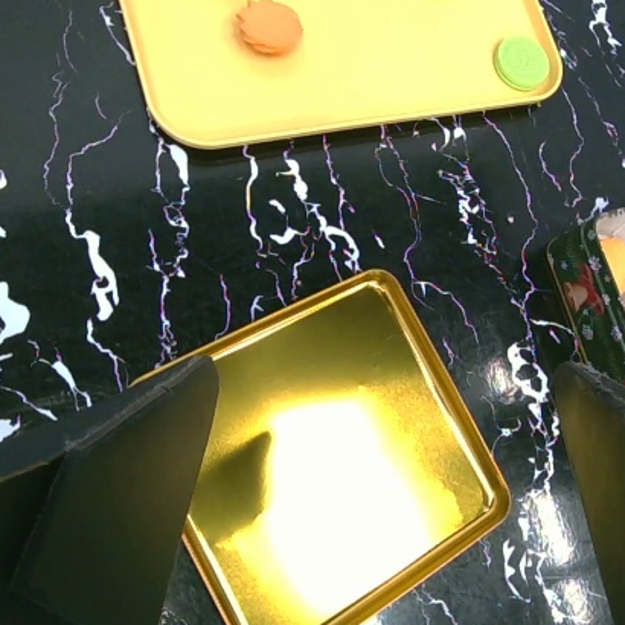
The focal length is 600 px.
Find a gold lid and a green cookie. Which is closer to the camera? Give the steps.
Gold lid: at (348, 508), depth ≈ 34.4 cm
Green cookie: at (522, 61), depth ≈ 45.3 cm
Compare the depths: 34.4 < 45.3
Closer: gold lid
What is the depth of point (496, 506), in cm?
37.1
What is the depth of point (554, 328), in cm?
41.9
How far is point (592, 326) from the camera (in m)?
0.402
